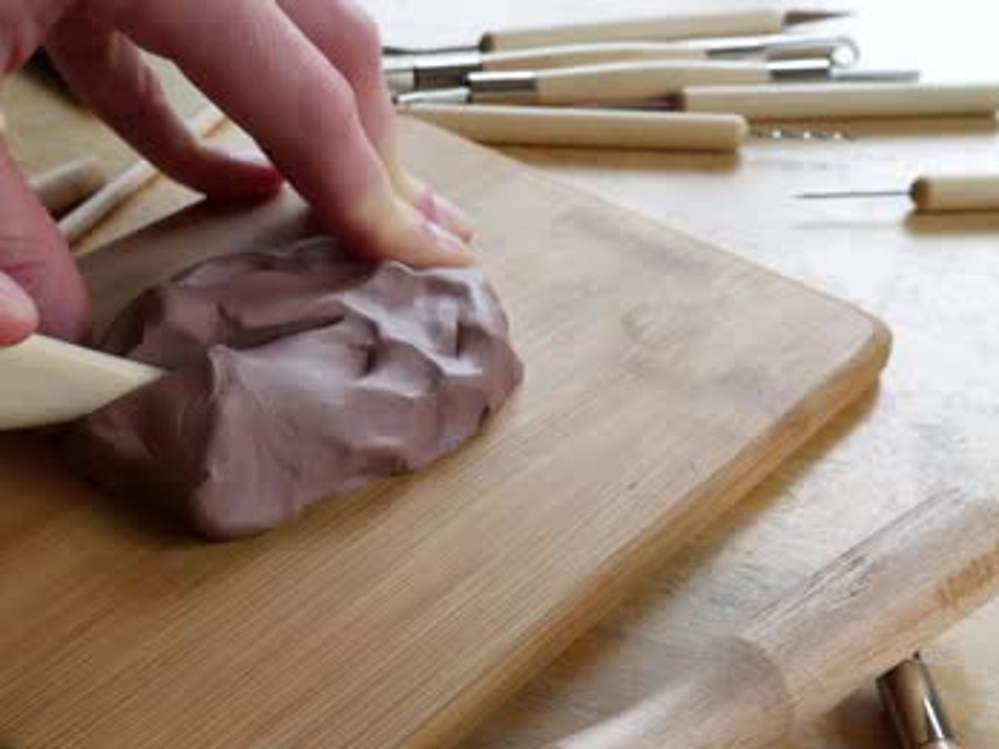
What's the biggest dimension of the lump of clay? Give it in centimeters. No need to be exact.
9 centimetres.
